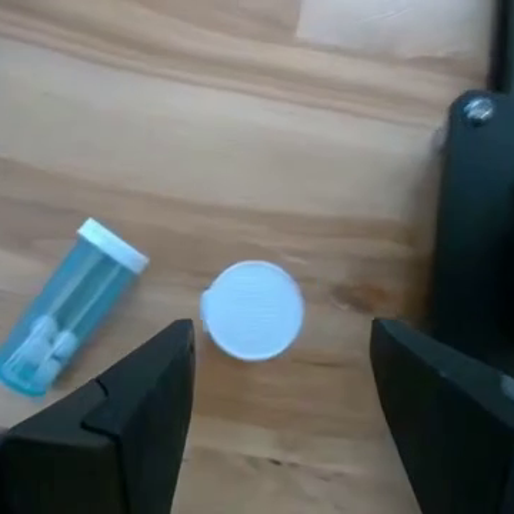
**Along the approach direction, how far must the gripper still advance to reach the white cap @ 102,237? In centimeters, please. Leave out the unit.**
6

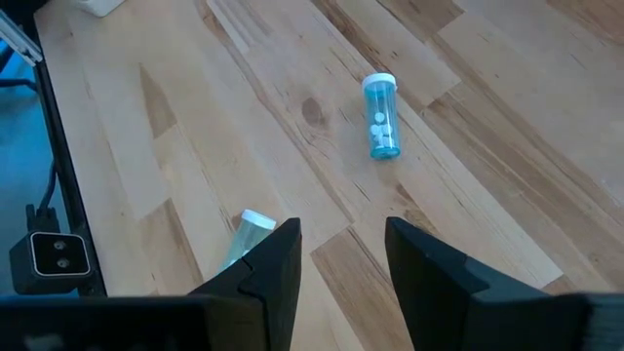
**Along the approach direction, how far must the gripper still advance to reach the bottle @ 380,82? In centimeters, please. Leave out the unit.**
15

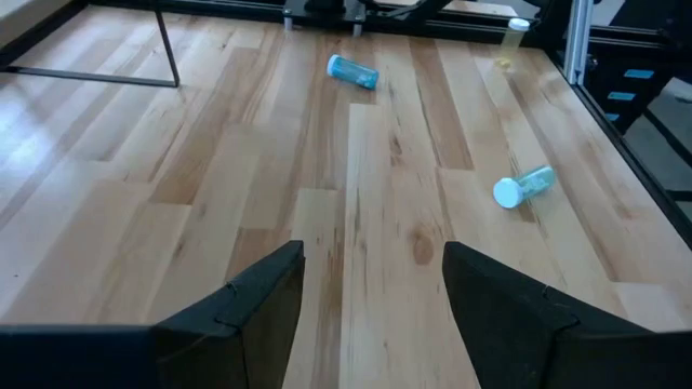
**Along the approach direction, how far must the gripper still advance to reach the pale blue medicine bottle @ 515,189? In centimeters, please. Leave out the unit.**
20

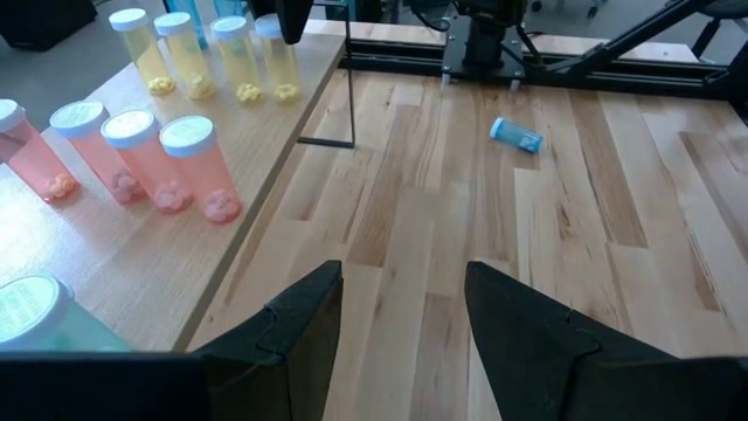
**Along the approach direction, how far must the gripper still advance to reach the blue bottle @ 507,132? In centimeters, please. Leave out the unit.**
40

